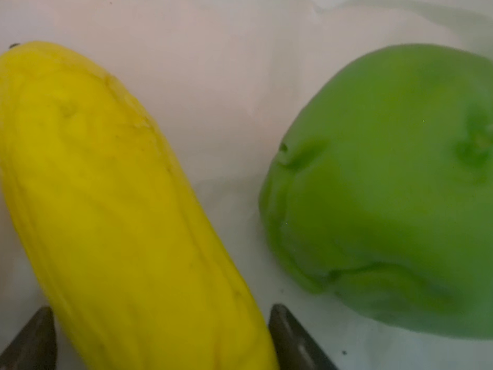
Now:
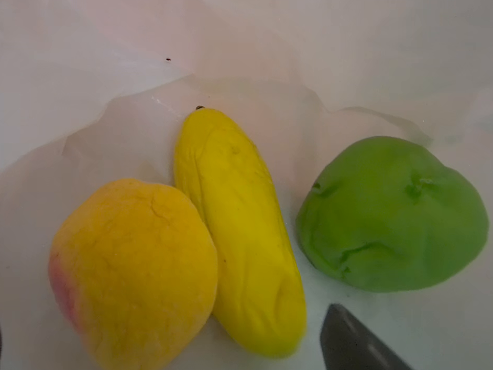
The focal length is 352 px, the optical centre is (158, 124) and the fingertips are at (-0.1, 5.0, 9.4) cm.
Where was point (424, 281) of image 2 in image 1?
out of view
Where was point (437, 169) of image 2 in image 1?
out of view
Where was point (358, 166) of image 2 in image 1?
[353, 110]
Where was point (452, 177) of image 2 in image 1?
out of view
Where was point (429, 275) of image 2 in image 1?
out of view
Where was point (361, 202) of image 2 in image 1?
[359, 185]
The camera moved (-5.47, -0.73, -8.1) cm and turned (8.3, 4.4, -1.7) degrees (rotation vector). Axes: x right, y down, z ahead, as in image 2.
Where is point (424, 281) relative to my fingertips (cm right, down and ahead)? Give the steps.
In image 1: out of view, so can't triangulate
Depth ≈ 15.4 cm
Right of the camera ≈ 11.6 cm
Down from the camera ≈ 6.5 cm
Offset = (right, down, depth) - fingertips = (11.6, 6.5, 15.4) - (-0.1, 5.0, 9.4) = (11.7, 1.5, 6.0) cm
Between the fingers? no
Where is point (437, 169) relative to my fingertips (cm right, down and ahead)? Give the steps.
In image 1: out of view, so can't triangulate
Depth ≈ 16.2 cm
Right of the camera = (x - centre x) · depth / focal length = (437 - 158) · 16.2 / 352 = 12.8 cm
Down from the camera = (y - centre y) · depth / focal length = (169 - 124) · 16.2 / 352 = 2.1 cm
Offset = (right, down, depth) - fingertips = (12.8, 2.1, 16.2) - (-0.1, 5.0, 9.4) = (12.9, -2.9, 6.8) cm
Between the fingers? no
